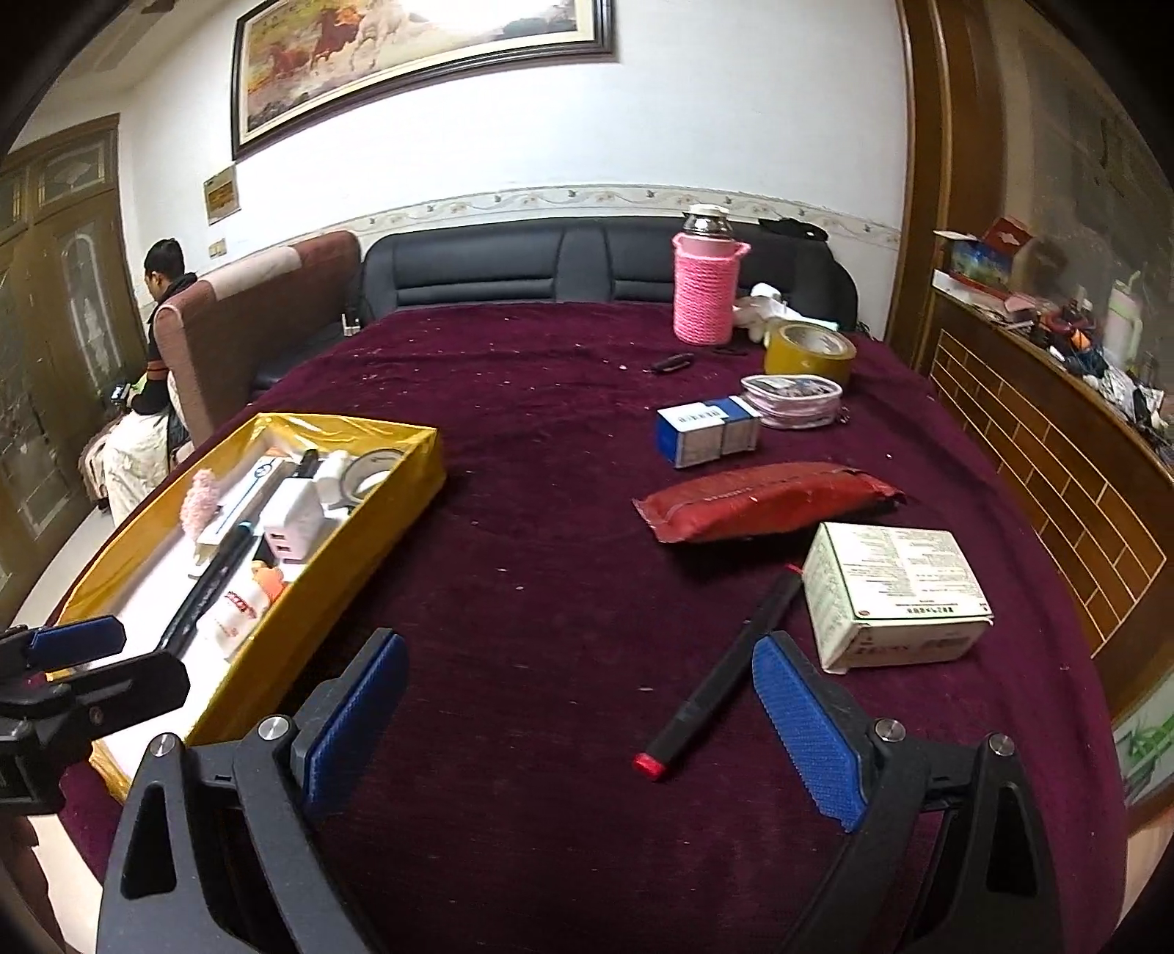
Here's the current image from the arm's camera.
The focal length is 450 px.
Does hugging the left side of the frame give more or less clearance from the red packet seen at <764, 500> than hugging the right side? more
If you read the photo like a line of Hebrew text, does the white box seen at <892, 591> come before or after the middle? before
